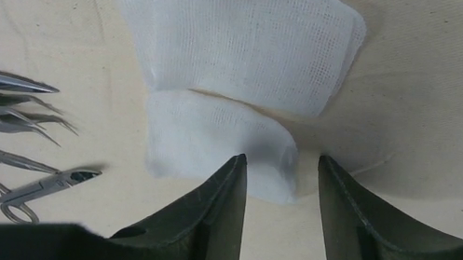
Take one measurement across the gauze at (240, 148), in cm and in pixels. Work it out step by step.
True size ≈ 6.8 cm
Opposite edges: (148, 128), (296, 160)
Apparent size = √((296 − 148)² + (160 − 128)²) = 151 px
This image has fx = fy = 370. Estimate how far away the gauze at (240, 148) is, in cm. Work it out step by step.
Depth = focal length × true size / apparent size = 370 × 6.8 / 151 = 16.7 cm
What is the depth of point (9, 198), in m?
0.243
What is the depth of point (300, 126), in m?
0.139
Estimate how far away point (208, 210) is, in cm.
9.0
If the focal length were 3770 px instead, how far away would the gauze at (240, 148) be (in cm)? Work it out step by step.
Depth = focal length × true size / apparent size = 3770 × 6.8 / 151 = 169.8 cm
